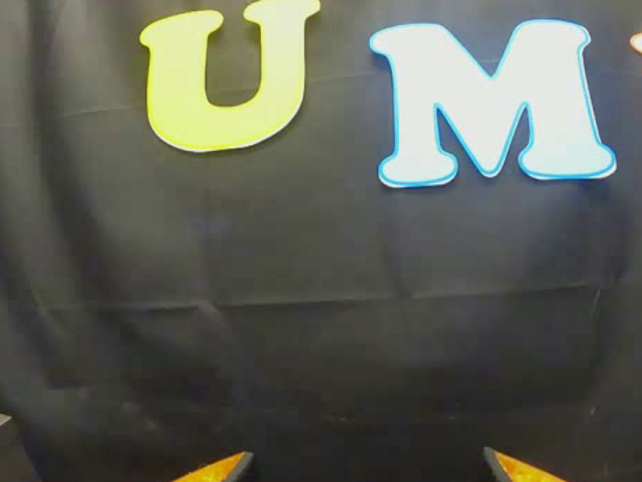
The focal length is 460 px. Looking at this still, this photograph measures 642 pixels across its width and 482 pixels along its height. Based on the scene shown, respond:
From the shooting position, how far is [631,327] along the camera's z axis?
1.876ft

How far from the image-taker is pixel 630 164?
0.569 meters

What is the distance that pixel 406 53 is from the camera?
2.136 feet

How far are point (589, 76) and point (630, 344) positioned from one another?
1.607 ft

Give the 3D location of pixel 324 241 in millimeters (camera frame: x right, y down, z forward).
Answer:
(5, 0, 688)

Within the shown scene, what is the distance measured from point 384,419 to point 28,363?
68.3cm

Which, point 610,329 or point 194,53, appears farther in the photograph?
point 194,53

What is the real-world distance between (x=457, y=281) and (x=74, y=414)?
29.86 inches

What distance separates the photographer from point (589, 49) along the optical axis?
1.904 ft

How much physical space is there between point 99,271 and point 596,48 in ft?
3.062

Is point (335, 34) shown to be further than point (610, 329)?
Yes

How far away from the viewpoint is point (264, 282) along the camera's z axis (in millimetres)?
708

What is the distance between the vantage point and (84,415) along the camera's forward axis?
2.421 feet

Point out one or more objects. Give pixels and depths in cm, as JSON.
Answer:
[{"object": "wrinkled black cloth wall", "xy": [366, 323], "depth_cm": 67.3}]

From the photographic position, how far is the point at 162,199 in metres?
0.738

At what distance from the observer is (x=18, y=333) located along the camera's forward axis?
2.376 feet

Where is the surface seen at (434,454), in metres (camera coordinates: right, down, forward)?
(0.178, 0.395, 0.648)
